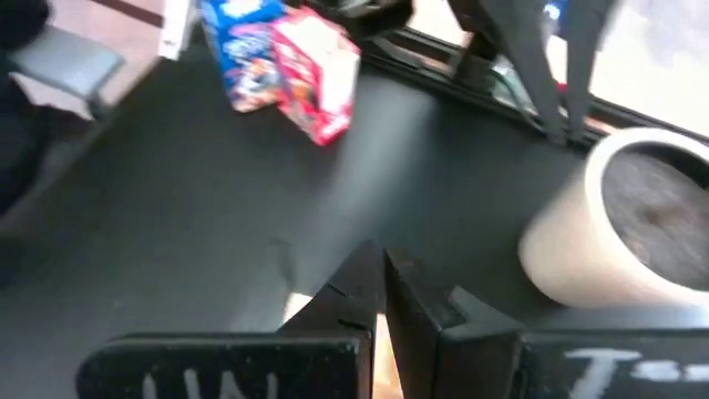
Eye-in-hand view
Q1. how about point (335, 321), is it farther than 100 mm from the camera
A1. no

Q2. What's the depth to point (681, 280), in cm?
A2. 24.9 cm

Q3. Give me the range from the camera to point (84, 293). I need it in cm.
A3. 32.8 cm

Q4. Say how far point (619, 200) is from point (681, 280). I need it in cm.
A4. 6.6 cm

